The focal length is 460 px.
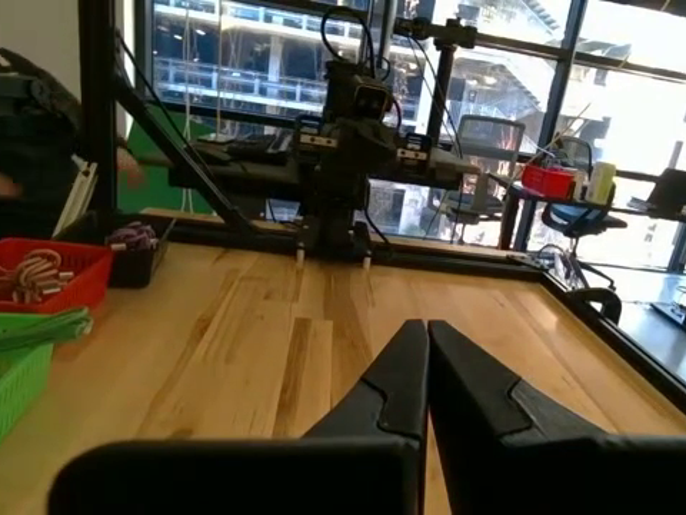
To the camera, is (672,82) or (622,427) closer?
(622,427)

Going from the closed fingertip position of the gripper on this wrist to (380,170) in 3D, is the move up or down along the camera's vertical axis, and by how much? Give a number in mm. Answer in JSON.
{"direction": "up", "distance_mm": 119}

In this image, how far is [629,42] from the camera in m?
3.171

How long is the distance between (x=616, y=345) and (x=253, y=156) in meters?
0.934

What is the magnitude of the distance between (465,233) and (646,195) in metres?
1.120

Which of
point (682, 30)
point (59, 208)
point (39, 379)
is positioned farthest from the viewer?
point (682, 30)

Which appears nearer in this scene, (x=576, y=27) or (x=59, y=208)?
(x=59, y=208)

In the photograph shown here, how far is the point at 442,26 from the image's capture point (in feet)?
4.287

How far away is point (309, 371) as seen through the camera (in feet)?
1.477

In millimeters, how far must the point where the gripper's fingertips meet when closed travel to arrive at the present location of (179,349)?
404

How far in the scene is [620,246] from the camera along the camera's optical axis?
351.9 centimetres

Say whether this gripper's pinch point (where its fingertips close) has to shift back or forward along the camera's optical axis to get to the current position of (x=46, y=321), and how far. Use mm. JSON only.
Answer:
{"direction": "forward", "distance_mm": 240}

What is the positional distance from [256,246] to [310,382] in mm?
374

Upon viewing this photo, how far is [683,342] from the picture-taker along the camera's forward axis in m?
2.610

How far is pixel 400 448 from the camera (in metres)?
0.035

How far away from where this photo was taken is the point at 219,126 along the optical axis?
325.3 cm

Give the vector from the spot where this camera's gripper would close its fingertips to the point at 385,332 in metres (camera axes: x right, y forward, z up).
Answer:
(0.030, 0.437, -0.070)

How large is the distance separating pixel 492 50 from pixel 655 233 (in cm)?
194.6

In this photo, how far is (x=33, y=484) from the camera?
301mm

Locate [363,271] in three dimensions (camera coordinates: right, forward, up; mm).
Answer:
(35, 734, -21)

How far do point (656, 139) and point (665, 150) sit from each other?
120 millimetres

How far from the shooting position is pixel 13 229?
79.3cm

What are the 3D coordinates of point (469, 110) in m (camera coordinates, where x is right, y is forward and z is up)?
(0.940, 3.358, 1.086)

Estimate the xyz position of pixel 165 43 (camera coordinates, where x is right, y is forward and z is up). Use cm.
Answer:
(-118.7, 322.5, 143.7)

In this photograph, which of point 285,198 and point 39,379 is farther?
point 285,198

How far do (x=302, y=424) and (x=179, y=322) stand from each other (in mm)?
208

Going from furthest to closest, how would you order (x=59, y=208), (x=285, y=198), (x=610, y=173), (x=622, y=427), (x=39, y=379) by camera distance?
(x=610, y=173), (x=285, y=198), (x=59, y=208), (x=622, y=427), (x=39, y=379)
